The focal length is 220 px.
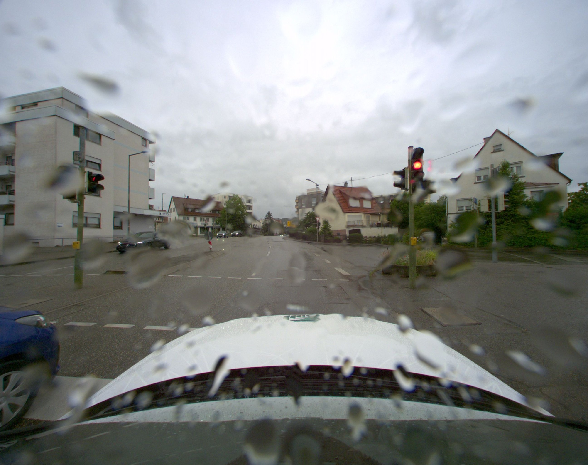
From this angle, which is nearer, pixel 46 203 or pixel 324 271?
pixel 324 271

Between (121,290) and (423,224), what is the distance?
3180cm

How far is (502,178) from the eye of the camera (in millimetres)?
19025

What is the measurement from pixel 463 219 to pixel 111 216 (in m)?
36.8

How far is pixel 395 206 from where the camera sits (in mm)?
39956

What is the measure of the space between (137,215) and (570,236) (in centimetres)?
4370

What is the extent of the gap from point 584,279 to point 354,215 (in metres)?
27.9

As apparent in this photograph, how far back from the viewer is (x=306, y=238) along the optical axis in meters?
34.8

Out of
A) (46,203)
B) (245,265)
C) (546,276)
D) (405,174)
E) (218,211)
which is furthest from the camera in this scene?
(218,211)

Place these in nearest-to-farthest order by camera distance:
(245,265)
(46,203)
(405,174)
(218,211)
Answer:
1. (405,174)
2. (245,265)
3. (46,203)
4. (218,211)

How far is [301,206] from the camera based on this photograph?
65.1 metres

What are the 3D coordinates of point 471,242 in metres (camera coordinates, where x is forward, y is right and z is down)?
(19.82, 15.60, 1.01)

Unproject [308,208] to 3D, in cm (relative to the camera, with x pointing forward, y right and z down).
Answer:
(6382, 297, -661)

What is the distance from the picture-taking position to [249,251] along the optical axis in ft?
53.3

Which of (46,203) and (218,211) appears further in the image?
(218,211)

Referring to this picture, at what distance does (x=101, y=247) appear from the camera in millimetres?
19363

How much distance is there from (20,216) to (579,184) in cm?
5681

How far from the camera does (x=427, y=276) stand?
6.53 metres

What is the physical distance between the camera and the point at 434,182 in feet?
17.2

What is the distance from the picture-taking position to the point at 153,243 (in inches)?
642

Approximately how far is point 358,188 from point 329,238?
12.8 metres

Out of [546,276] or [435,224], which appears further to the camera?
[435,224]

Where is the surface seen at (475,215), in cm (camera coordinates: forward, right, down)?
(1952, 1573, -134)
